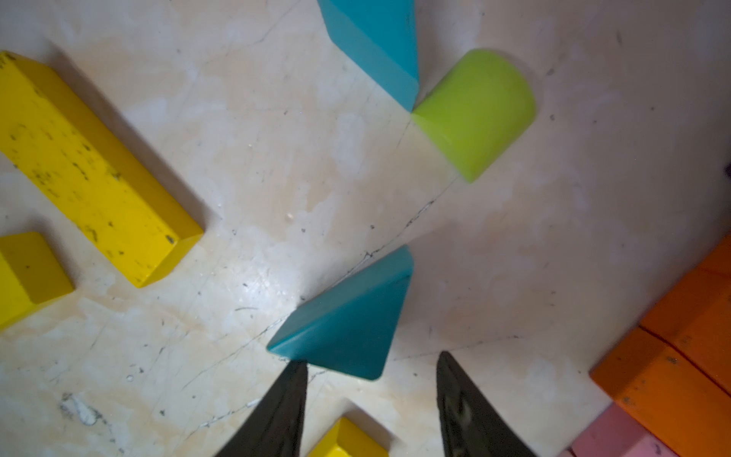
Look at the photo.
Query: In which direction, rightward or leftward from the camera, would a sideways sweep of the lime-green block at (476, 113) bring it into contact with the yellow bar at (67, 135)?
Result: leftward
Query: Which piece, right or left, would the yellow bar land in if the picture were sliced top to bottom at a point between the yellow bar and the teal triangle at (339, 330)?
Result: left
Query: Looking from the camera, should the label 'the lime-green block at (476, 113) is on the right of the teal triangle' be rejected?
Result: no
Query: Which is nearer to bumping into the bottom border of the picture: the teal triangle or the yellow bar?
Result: the teal triangle
